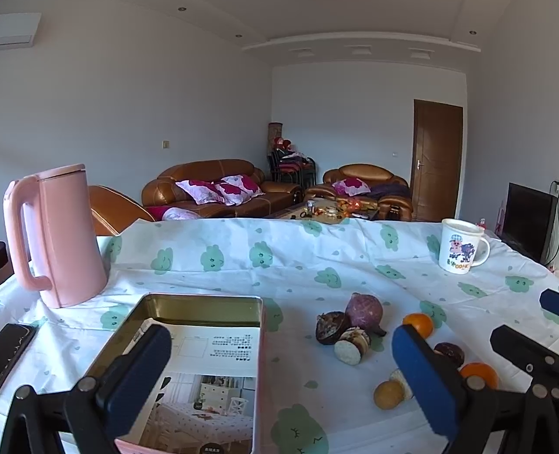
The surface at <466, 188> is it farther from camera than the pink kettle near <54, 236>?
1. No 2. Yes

2

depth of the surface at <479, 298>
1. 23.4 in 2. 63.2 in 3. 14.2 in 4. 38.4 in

3

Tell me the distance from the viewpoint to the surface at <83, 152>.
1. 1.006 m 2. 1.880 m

2

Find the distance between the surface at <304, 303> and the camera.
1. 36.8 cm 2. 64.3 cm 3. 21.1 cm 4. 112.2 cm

1

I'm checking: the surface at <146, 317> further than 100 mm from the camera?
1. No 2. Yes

2

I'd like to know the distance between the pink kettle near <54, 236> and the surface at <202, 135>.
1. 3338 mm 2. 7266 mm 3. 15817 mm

1

